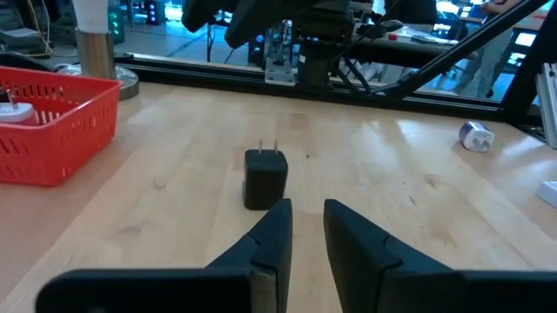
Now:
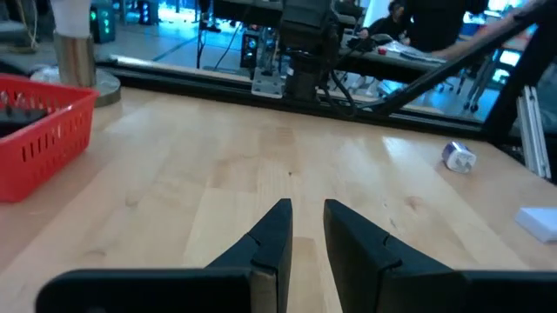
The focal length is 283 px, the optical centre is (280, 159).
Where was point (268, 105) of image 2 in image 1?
[281, 93]
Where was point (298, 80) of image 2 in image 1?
[310, 68]
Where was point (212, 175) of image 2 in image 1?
[233, 159]
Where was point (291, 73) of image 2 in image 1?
[303, 61]
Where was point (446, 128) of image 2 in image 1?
[461, 109]
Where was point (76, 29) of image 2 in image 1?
[95, 25]
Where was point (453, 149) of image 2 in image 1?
[470, 128]
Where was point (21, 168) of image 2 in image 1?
[58, 154]
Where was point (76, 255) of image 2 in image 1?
[113, 232]
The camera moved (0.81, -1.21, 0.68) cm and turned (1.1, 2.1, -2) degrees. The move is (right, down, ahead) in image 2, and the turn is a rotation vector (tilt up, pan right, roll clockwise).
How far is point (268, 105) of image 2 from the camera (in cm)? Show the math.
Match in image 1: (281, 93)
Lens distortion: small
Corrected for the turn = (281, 93) rotated by (-1.1, -2.1, 2) degrees = (273, 99)
Shift in y = 99 − 105 = -6 px, too small to triangulate
Depth by eye ≈ 46.0 cm
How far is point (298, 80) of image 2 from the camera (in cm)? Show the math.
Match in image 1: (310, 68)
Lens distortion: small
Corrected for the turn = (310, 68) rotated by (-1.1, -2.1, 2) degrees = (302, 75)
Shift in y = 75 − 80 = -5 px, too small to triangulate
Depth by eye ≈ 46.9 cm
